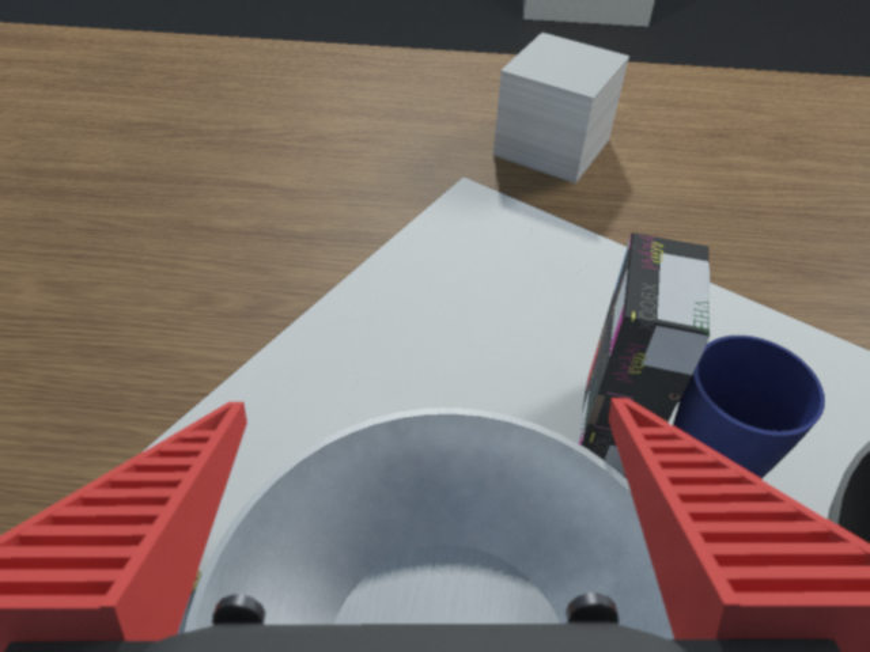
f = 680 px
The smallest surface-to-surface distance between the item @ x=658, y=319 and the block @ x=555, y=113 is 0.16 metres.
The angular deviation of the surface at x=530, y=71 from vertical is 89 deg.
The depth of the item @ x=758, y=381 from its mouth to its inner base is 0.05 metres.
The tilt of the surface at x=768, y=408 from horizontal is 85 deg.
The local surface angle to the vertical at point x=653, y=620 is 44 deg.
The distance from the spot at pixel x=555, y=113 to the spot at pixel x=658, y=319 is 0.22 metres.
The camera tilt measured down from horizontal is 48 deg.
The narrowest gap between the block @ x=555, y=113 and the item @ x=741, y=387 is 0.18 metres.
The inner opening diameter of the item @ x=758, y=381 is 0.04 metres.
